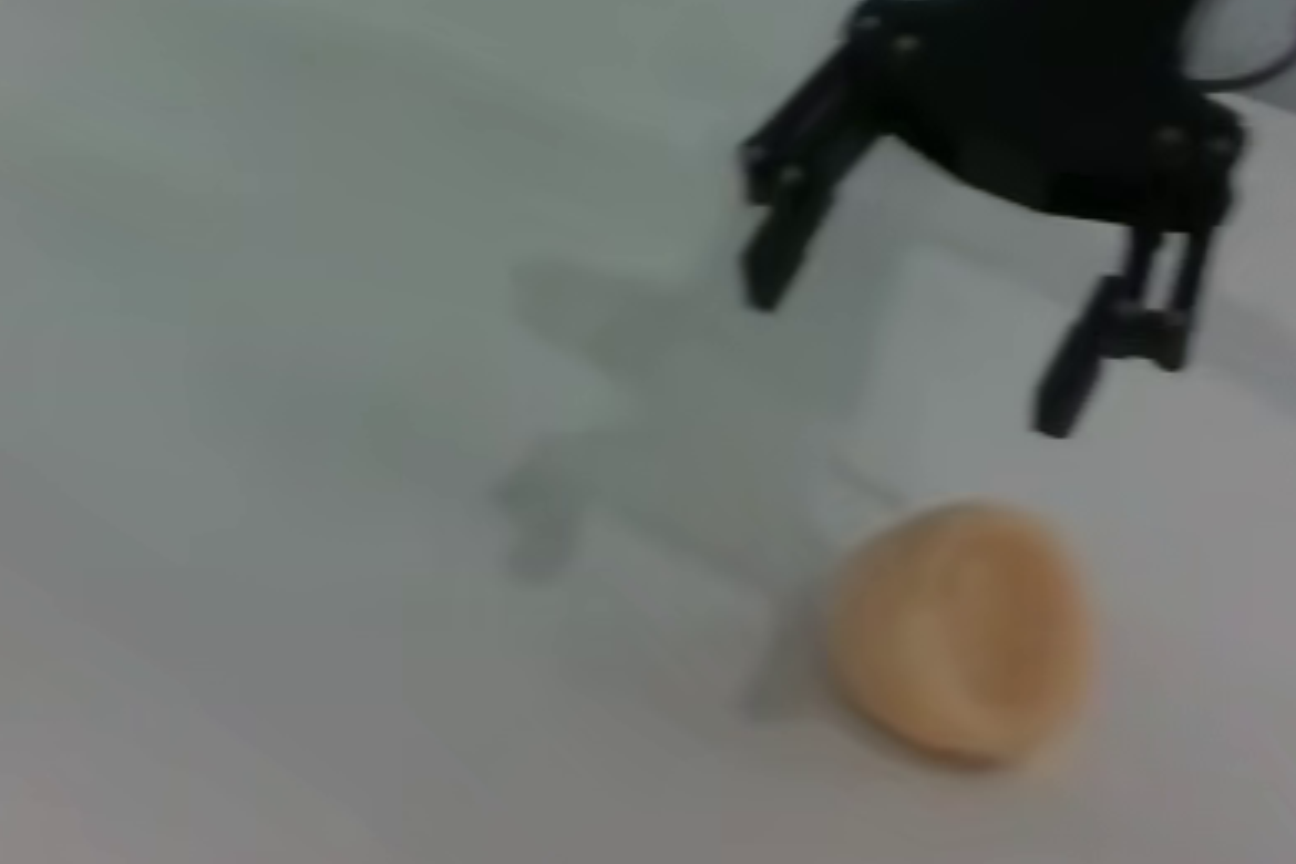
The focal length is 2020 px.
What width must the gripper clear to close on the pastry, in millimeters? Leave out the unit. 57
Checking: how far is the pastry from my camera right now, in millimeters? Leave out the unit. 445
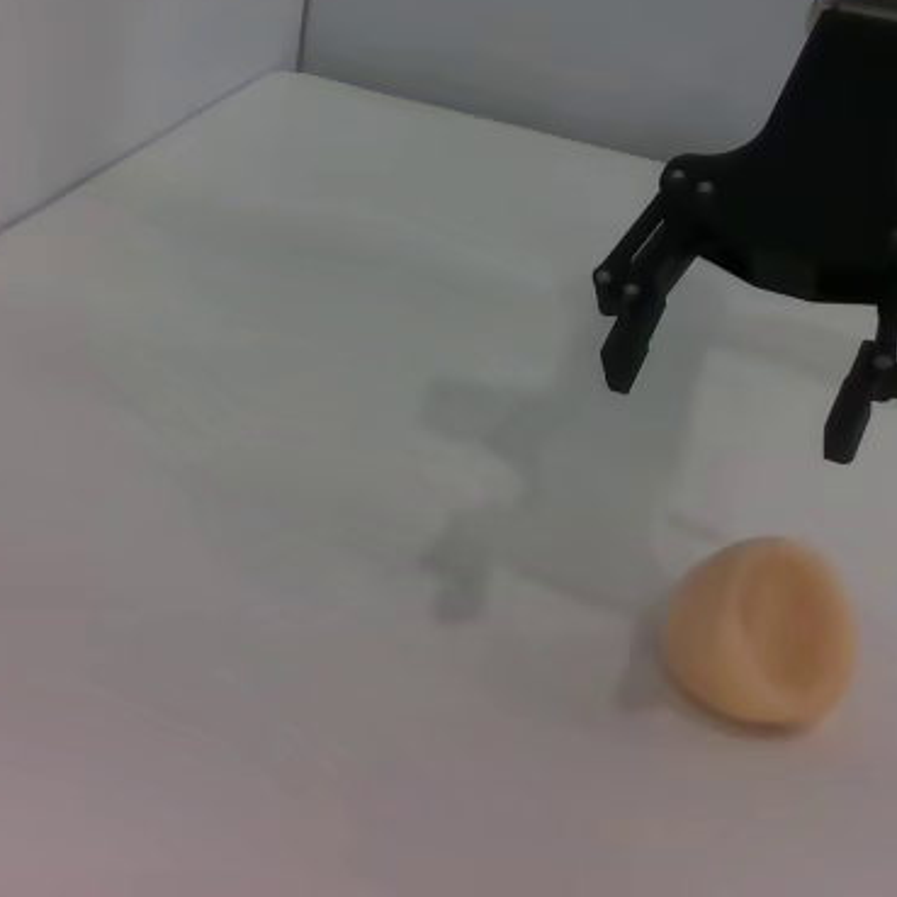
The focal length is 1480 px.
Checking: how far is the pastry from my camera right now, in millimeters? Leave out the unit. 445
